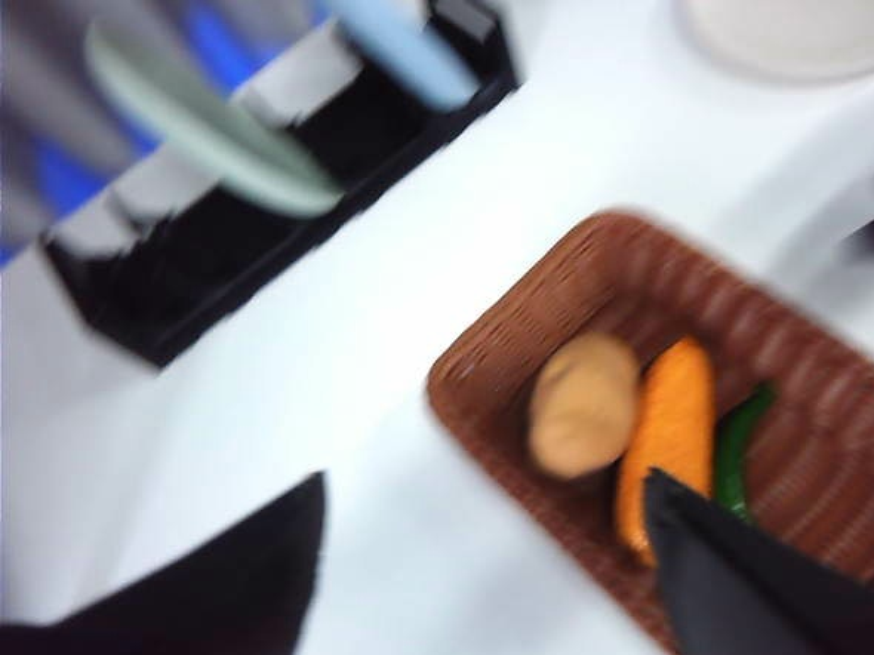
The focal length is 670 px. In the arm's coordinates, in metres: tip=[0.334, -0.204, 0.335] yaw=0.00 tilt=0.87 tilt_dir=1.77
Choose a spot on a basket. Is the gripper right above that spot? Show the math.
Basket: at (830, 430)
Going straight down, the gripper lands at: (610, 640)
Error right in the picture ~ 0.142 m
Error up in the picture ~ 0.110 m
Picture right, in the arm's axes = (cos(yaw), sin(yaw)) = (cos(0.00), sin(0.00)) = (1.000, 0.000)
Picture up, in the arm's axes = (-sin(yaw), cos(yaw)) = (0.000, 1.000)
Move = error right * picture right + error up * picture up = 0.142 * (1.000, 0.000) + 0.110 * (0.000, 1.000) = (0.142, 0.110) m
Goal = tip + move = (0.334, -0.204) + (0.142, 0.110) = (0.476, -0.094) m
Distance to move = sqrt(0.142**2 + 0.110**2) = 0.180 m
Lined up (within 0.02 m)? 0.180 >= 0.02, so no
